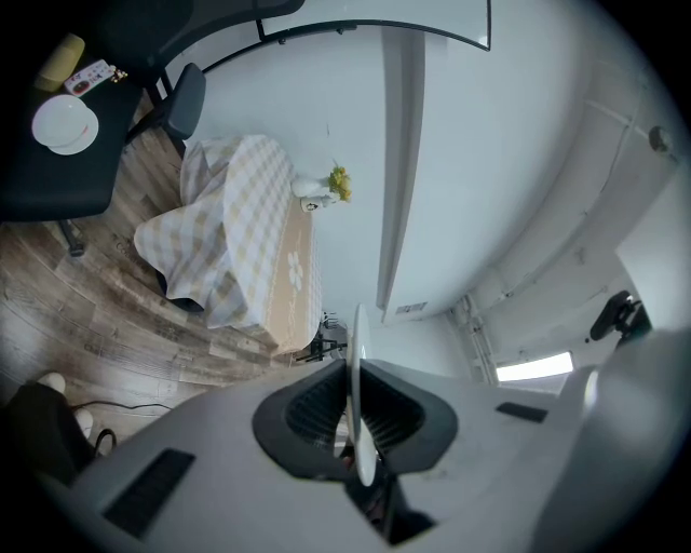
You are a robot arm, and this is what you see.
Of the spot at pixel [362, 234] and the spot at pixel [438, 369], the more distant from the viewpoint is the spot at pixel [438, 369].
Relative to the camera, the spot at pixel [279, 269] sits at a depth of 55.2 cm.
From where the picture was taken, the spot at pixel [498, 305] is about 190.3 cm away.
